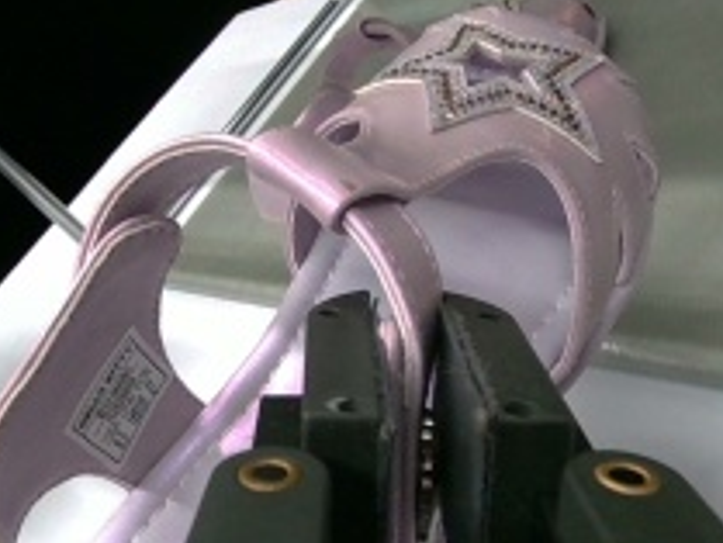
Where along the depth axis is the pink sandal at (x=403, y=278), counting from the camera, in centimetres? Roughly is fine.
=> 10cm
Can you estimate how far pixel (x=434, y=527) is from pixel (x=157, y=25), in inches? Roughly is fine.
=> 48in
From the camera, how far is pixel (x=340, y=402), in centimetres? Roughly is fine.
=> 8cm
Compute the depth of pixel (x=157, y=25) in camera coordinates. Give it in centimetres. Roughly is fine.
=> 119cm
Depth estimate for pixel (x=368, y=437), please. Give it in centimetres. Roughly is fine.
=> 8cm
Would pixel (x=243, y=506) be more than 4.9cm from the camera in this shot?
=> yes
